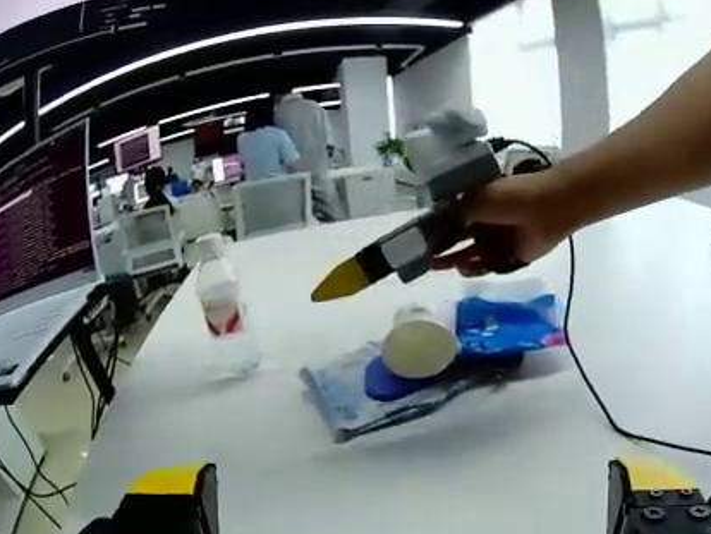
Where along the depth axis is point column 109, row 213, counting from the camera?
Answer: ~4.45 m
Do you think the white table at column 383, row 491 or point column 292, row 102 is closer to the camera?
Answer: The white table at column 383, row 491
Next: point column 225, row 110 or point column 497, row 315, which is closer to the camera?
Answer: Point column 497, row 315
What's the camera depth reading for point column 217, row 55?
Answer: ~4.36 m
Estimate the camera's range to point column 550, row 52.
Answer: ~2.76 m
